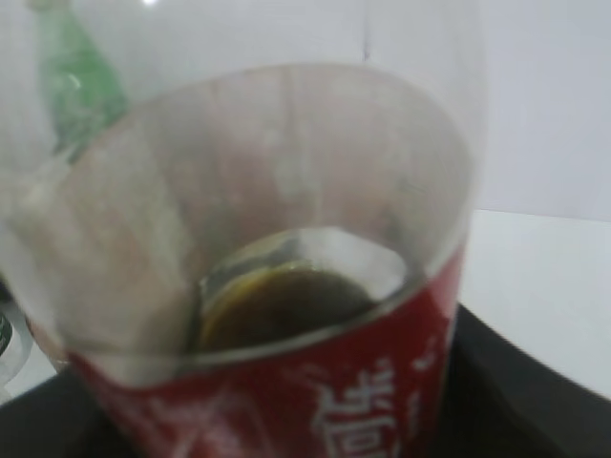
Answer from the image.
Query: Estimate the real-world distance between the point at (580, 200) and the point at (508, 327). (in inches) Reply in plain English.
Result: Roughly 6.0 inches.
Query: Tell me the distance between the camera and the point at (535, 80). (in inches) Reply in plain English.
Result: Close to 14.1 inches.
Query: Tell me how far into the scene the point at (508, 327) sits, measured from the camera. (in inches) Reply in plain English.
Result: About 12.9 inches.
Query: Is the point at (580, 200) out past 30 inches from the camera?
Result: No
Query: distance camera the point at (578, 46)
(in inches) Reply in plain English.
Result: About 13.2 inches from the camera.
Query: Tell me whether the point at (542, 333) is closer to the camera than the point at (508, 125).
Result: Yes
